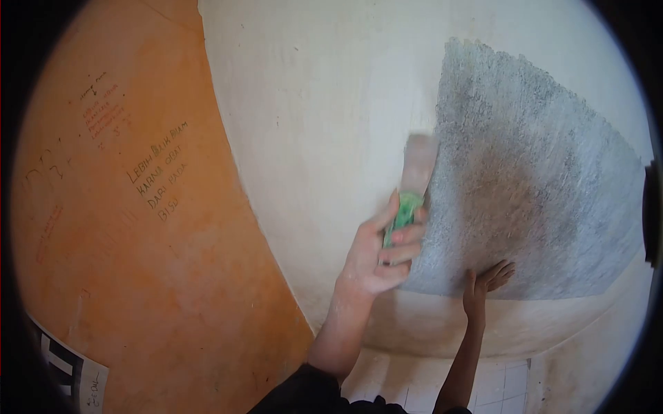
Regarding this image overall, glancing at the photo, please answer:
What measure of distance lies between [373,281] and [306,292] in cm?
53.1

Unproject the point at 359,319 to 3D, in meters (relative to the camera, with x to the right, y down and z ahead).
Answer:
(0.034, 0.151, 0.276)

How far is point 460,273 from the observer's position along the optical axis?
1.356 ft

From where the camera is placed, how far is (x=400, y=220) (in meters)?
0.244

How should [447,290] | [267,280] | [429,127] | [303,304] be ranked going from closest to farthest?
[429,127], [447,290], [267,280], [303,304]

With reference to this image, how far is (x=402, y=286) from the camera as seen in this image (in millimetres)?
507

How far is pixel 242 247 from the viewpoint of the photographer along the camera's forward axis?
1.425 feet

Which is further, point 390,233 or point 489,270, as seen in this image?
point 489,270

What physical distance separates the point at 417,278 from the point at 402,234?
11.62 inches

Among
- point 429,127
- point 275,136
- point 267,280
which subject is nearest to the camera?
point 429,127

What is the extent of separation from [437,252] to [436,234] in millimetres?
54

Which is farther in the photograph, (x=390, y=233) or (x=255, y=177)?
(x=255, y=177)

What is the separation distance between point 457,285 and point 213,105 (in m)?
0.644

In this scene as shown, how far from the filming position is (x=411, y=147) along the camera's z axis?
247mm

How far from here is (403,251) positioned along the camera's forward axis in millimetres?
231

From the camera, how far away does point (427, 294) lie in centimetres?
51.4

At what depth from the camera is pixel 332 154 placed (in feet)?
1.004

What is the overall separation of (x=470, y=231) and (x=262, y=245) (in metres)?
0.468

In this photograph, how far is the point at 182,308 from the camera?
0.269 metres

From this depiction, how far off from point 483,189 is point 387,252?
18.4cm

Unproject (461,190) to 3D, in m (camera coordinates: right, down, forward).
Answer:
(0.190, -0.035, 0.281)

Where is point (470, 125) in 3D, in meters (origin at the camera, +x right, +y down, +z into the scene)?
(0.170, -0.112, 0.211)

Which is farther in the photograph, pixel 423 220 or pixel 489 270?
pixel 489 270
